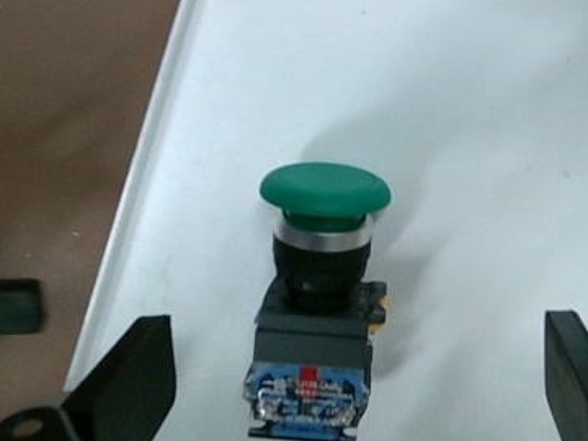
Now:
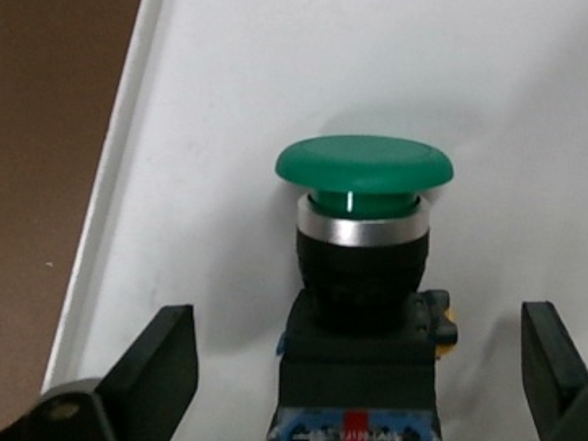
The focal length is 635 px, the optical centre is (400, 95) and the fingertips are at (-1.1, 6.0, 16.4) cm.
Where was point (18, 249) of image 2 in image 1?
[56, 222]
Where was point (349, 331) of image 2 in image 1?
[305, 310]
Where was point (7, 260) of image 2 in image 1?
[46, 231]
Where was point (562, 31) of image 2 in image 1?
[487, 91]
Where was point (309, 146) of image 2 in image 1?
[285, 174]
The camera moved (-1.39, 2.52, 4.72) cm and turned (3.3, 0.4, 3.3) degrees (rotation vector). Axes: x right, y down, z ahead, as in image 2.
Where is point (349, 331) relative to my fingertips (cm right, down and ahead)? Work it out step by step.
In image 1: (305, 310)
Lens distortion: small
With the camera's turn undone = (305, 310) rotated by (-3.3, -0.4, -3.3) degrees = (312, 357)
Parallax in x = 312 - 349 = -37 px
Pixels from centre = 312 - 400 = -88 px
Depth = (focal length · move right - pixels from centre · move ahead) / parallax = (635 · (-1.39) - (-88) · 4.72) / (-37) = (-882.65 - (-415.36)) / (-37) = -467.29 / (-37) = 12.6 cm
Right of the camera = (x - centre x) · depth / focal length = (349 - 400) · 12.6 / 635 = -1.0 cm
Down from the camera = (y - centre y) · depth / focal length = (331 - 95) · 12.6 / 635 = 4.7 cm
From the fingertips = (right, down, depth) - fingertips = (-1.0, 4.7, 12.6) - (-1.1, 6.0, 16.4) = (0.1, -1.3, -3.8) cm
Would the fingertips close on that exact spot? maybe
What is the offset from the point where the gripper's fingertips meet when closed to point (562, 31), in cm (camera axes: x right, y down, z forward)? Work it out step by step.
In image 1: (487, 91)
Lens distortion: small
With the camera's turn undone = (487, 91) rotated by (-3.3, -0.4, -3.3) degrees = (483, 123)
Parallax in y = 123 - 31 = 92 px
Pixels from centre = 123 - 95 = 28 px
Depth = (focal length · move down - pixels from centre · move ahead) / parallax = (635 · 2.52 - 28 · 4.72) / 92 = (1600.2 - 132.16) / 92 = 1468.04 / 92 = 16.0 cm
Right of the camera = (x - centre x) · depth / focal length = (562 - 400) · 16.0 / 635 = 4.1 cm
Down from the camera = (y - centre y) · depth / focal length = (31 - 95) · 16.0 / 635 = -1.6 cm
From the fingertips = (right, down, depth) - fingertips = (4.1, -1.6, 16.0) - (-1.1, 6.0, 16.4) = (5.2, -7.6, -0.4) cm
Would the fingertips close on that exact spot? no
